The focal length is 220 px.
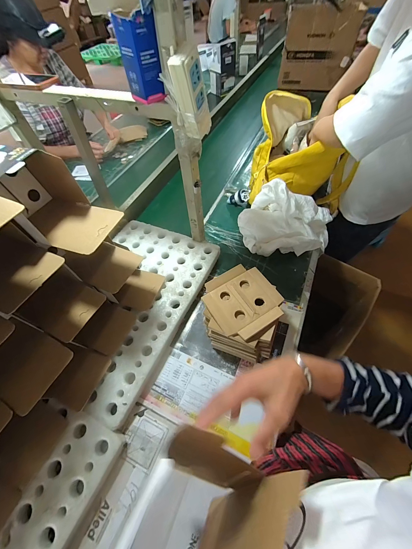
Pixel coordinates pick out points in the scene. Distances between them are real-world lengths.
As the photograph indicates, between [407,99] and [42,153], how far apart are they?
676mm

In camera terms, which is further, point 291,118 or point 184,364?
point 291,118

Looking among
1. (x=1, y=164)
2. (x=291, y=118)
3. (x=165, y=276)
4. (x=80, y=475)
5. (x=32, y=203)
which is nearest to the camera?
(x=1, y=164)

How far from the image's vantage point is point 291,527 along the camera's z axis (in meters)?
0.218

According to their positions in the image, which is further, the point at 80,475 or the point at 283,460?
the point at 80,475

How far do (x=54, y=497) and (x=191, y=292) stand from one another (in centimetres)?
49.3

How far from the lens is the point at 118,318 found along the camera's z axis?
619 millimetres

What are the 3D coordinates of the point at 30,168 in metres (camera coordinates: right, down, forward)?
(-0.369, -0.224, 0.469)

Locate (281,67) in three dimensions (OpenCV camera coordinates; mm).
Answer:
(466, -1271, 1369)

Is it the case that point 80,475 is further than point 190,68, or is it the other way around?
point 80,475

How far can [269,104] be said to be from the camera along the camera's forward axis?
0.711 metres

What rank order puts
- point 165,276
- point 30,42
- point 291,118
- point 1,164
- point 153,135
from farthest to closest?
point 153,135 > point 30,42 > point 291,118 > point 165,276 > point 1,164

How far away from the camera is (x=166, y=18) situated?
33.8 cm

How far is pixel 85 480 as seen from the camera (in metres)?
0.430

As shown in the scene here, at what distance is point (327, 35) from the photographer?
3.929ft

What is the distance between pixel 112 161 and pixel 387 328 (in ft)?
6.170

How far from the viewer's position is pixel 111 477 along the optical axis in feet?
1.491

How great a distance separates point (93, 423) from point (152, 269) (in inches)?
16.11

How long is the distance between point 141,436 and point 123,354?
18.3 cm

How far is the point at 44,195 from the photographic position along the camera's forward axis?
51.3 centimetres

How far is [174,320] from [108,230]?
281mm

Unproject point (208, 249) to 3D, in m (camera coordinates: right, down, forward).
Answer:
(0.007, -0.079, 0.720)

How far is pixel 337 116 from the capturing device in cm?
45.6
